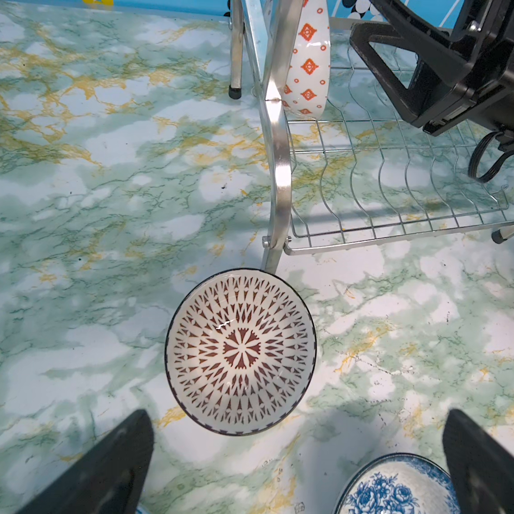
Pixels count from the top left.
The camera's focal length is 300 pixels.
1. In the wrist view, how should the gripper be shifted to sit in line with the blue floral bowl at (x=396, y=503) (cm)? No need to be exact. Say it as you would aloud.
right nine centimetres; down twenty-one centimetres
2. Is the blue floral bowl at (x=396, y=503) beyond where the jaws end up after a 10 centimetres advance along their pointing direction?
no
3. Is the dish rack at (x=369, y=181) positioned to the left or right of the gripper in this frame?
right
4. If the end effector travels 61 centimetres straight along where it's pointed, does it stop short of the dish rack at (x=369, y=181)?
no
